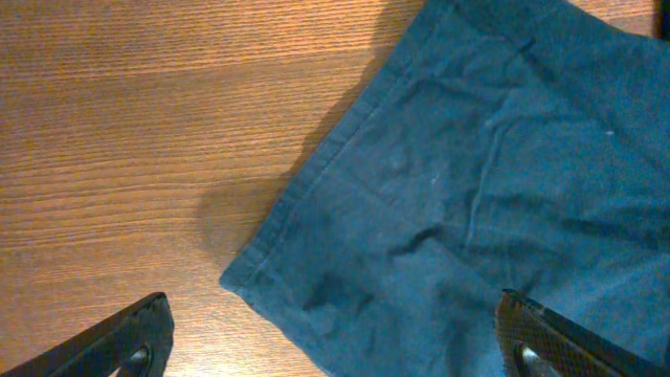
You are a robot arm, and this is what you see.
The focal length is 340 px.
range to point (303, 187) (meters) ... 0.222
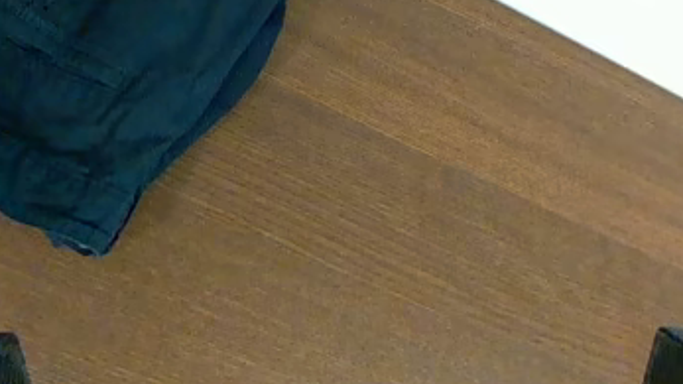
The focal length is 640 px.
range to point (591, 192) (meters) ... 0.511
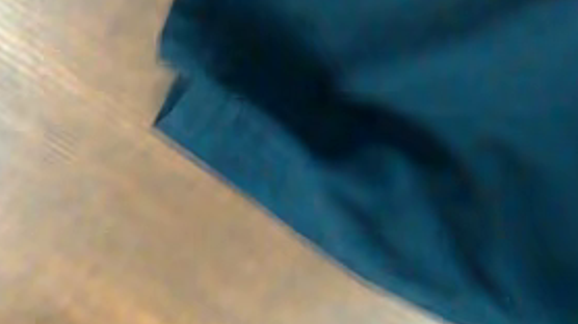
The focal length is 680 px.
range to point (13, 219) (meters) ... 0.217
